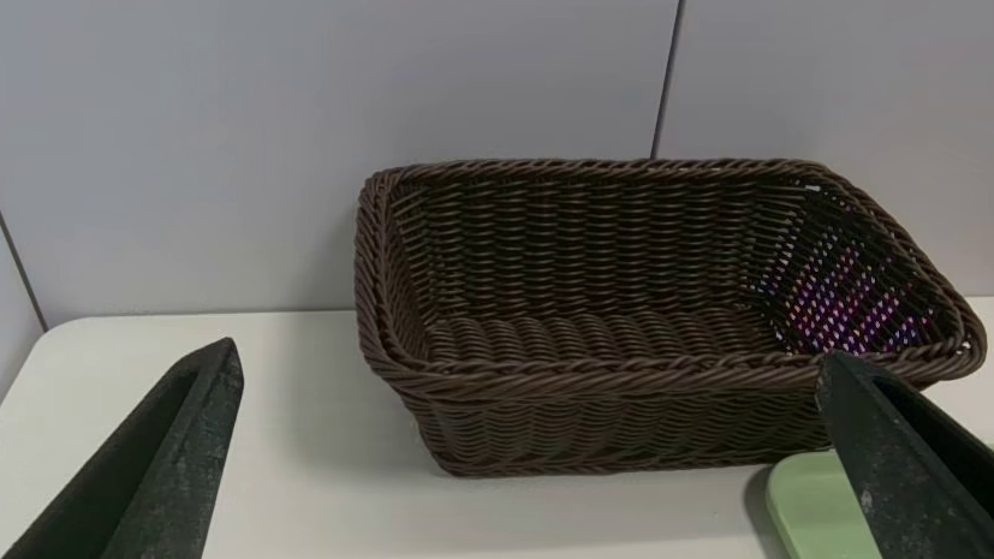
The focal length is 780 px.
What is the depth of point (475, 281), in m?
0.50
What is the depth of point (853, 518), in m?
0.40
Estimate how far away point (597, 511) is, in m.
0.40
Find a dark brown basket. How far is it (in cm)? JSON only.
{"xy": [608, 304], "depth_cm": 51.9}
